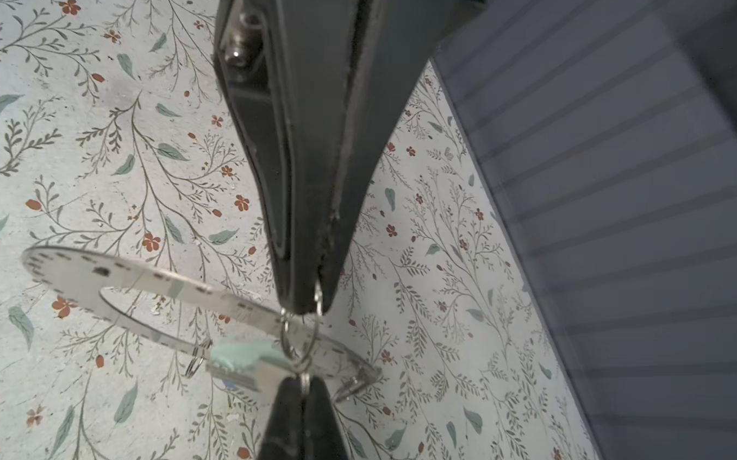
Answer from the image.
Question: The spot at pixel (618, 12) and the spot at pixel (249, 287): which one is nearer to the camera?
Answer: The spot at pixel (249, 287), by the look of it.

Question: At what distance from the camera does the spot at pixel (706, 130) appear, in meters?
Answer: That's 0.50m.

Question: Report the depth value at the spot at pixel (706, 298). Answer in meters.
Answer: It's about 0.52m away.

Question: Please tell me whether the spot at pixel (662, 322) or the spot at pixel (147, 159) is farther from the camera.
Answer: The spot at pixel (662, 322) is the more distant one.

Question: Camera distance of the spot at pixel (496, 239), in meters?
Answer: The camera is 0.62m from the spot at pixel (496, 239).

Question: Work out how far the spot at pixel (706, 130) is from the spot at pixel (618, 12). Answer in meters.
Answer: Straight line: 0.18m.

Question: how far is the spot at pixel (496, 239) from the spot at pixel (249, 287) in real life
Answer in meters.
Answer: 0.42m

